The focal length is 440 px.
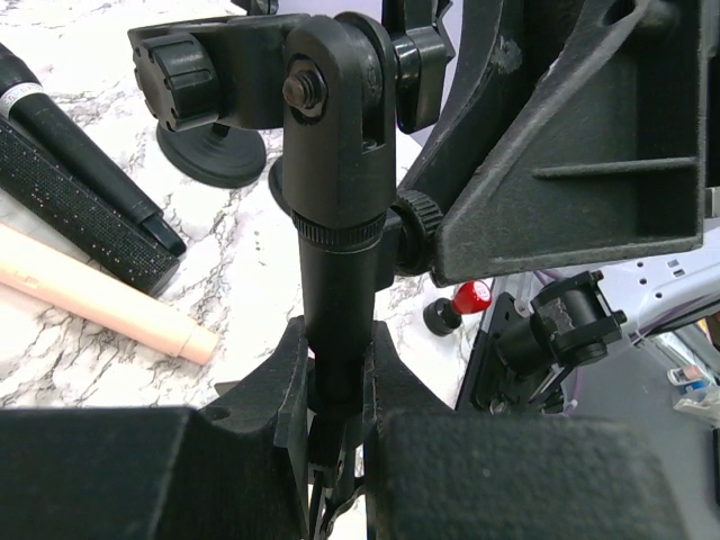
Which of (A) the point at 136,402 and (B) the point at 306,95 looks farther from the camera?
(A) the point at 136,402

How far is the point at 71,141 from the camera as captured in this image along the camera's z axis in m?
0.345

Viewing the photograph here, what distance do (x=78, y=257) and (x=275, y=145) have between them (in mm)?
260

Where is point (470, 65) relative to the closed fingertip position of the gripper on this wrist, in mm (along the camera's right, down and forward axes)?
(43, -90, 0)

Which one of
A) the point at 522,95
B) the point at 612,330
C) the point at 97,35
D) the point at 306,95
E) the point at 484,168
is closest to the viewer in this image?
the point at 306,95

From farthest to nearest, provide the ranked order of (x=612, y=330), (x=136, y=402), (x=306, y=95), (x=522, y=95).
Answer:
(x=612, y=330) > (x=136, y=402) > (x=522, y=95) > (x=306, y=95)

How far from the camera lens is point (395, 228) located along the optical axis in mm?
101

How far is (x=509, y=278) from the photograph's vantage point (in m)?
0.650

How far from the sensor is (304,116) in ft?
0.261

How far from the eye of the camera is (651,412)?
0.673 metres

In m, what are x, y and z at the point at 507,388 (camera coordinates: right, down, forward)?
(0.168, 0.132, 0.511)

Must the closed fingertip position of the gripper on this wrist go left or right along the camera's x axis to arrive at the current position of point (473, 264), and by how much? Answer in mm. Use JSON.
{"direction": "right", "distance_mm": 31}

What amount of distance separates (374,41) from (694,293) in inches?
17.78

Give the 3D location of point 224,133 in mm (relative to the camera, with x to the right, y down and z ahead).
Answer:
(-144, -147, 454)

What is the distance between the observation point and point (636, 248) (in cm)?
11.6

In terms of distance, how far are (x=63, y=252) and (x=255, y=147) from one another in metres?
0.222

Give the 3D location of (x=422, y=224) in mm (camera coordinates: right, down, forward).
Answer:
(14, -12, 105)

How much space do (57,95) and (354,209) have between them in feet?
1.456

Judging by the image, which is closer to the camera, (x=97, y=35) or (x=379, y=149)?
(x=379, y=149)

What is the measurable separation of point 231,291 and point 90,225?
4.76 inches

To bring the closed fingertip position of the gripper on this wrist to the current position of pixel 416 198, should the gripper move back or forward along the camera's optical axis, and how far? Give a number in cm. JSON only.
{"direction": "back", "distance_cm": 3.9}

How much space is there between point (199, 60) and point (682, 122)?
119 millimetres

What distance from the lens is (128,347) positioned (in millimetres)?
322

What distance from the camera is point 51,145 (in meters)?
0.342

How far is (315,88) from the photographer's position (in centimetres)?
7.4

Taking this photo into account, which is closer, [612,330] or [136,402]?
[136,402]

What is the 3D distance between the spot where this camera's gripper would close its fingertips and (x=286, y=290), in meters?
0.284
